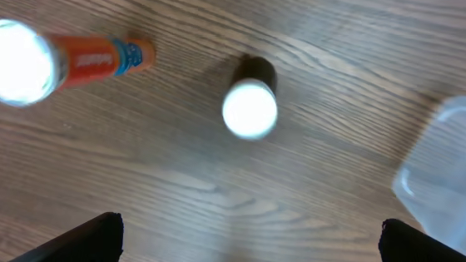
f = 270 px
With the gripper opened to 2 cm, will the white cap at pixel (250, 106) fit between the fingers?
nope
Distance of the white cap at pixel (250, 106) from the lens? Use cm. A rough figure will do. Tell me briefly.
Roughly 14 cm.
